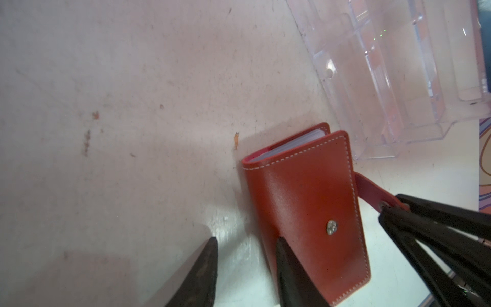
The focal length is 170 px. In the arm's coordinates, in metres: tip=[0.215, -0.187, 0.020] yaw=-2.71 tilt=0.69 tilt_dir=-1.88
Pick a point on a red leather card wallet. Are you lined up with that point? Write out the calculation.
Red leather card wallet: pixel (305, 199)
Spot straight below the gripper: (236, 240)
Offset right in the image ≈ 0.033 m
Offset up in the image ≈ 0.024 m
Image right, in the arm's axes = (cos(yaw), sin(yaw)) = (cos(-2.71), sin(-2.71)) = (-0.908, -0.418)
Image up, in the arm's axes = (-sin(yaw), cos(yaw)) = (0.418, -0.908)
Move = offset right · image right + offset up · image up = 0.033 · (-0.908, -0.418) + 0.024 · (0.418, -0.908) = (-0.020, -0.036) m
New position = tip + move = (0.215, -0.187) + (-0.020, -0.036) = (0.195, -0.223) m
Length of the move = √((-0.020)² + (-0.036)²) = 0.041 m
Lined up (within 0.02 m)? 0.041 ≥ 0.02, so no
